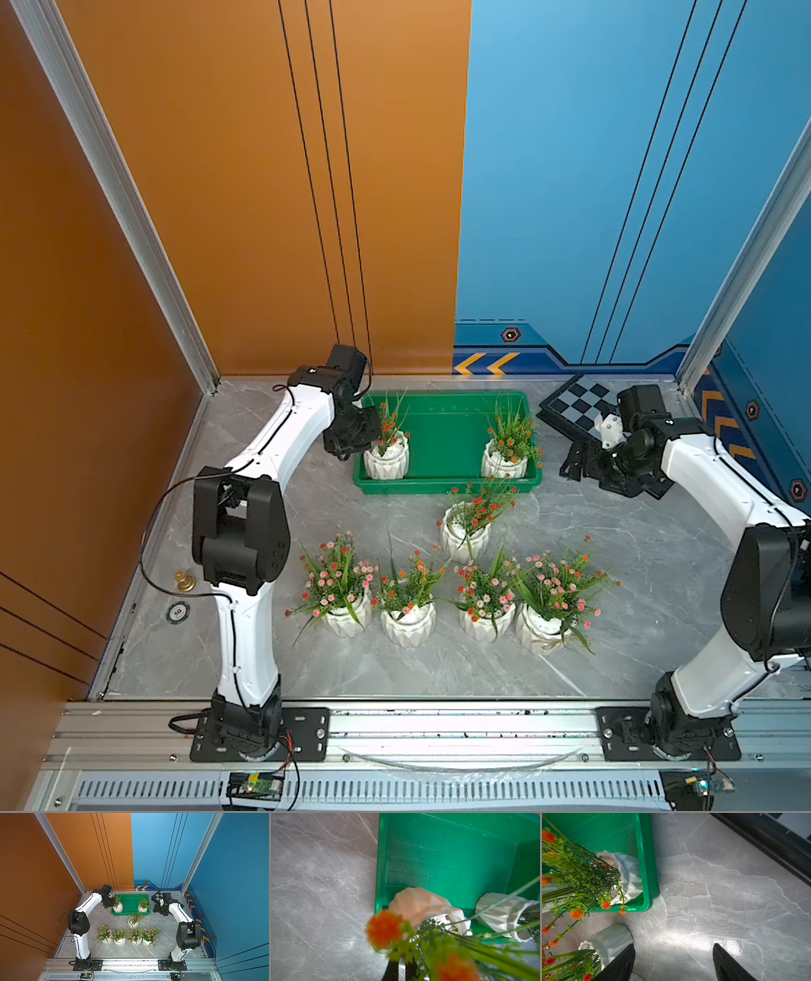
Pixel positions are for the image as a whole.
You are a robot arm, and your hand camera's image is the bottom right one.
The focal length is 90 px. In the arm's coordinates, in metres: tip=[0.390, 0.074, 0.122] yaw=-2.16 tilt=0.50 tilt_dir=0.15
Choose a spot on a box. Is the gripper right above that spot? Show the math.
Box: pixel (646, 871)
Going straight down, the gripper lands at: (692, 915)
Error right in the image: about -0.064 m
Error up in the image: about 0.080 m
Image right, in the arm's axes = (cos(yaw), sin(yaw)) = (cos(-2.16), sin(-2.16)) = (-0.556, -0.831)
Image up, in the arm's axes = (-sin(yaw), cos(yaw)) = (0.831, -0.556)
Move = error right * image right + error up * image up = -0.064 * (-0.556, -0.831) + 0.080 * (0.831, -0.556) = (0.102, 0.009) m
Target = tip + move = (0.390, 0.074) + (0.102, 0.009) = (0.492, 0.083) m
Distance to move = sqrt(0.102^2 + 0.009^2) = 0.102 m
Lined up (within 0.02 m)? 0.102 >= 0.02, so no
